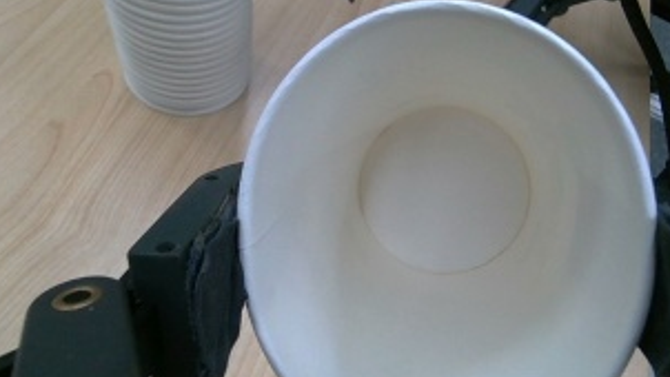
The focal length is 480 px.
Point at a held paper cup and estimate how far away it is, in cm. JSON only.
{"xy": [444, 222], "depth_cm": 13.5}
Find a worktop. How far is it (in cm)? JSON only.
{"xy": [1, 89], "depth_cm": 25.9}
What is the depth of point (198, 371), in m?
0.073
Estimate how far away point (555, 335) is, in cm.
9.1
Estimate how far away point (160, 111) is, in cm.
27.5
